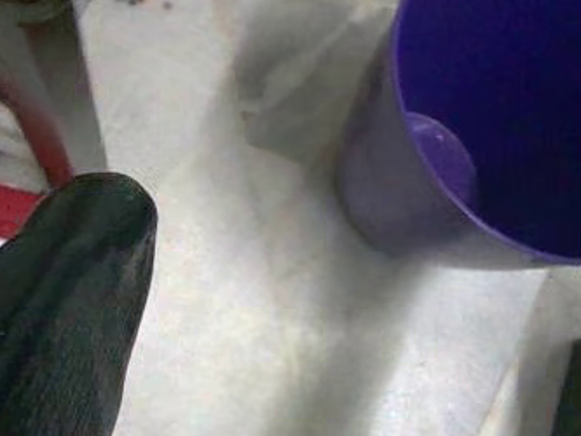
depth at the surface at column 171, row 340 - 731 millimeters
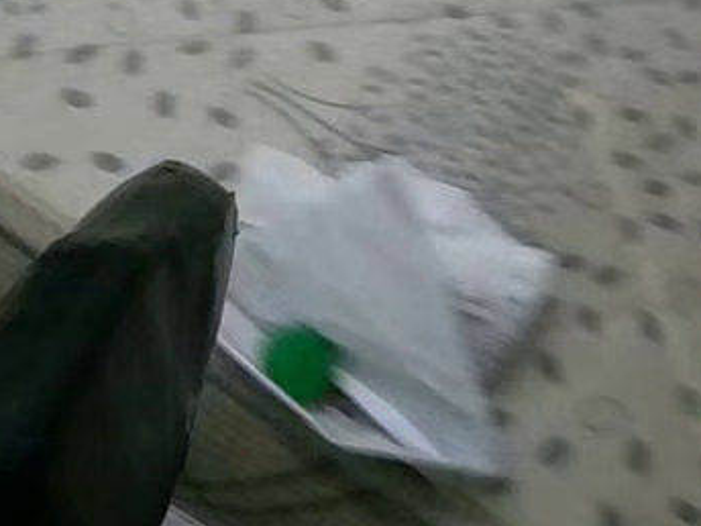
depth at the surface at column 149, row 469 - 80 millimeters
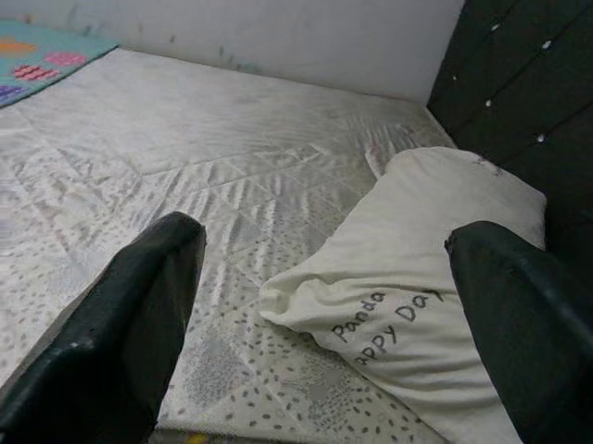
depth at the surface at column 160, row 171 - 841 millimeters
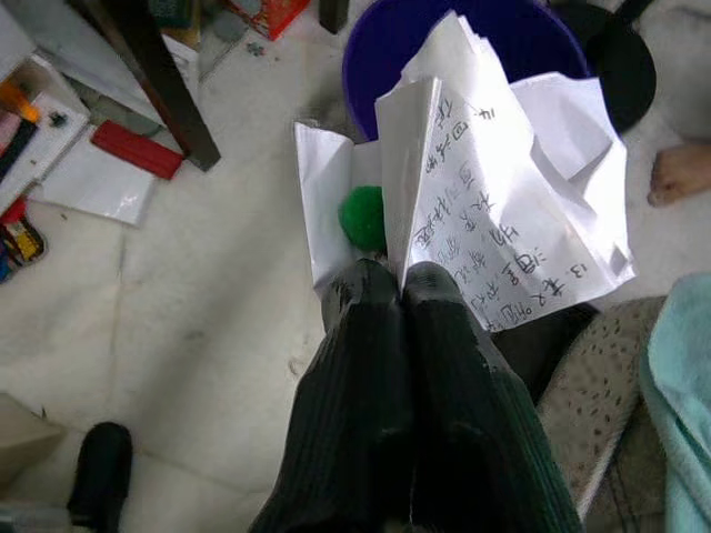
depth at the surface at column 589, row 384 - 464 millimeters
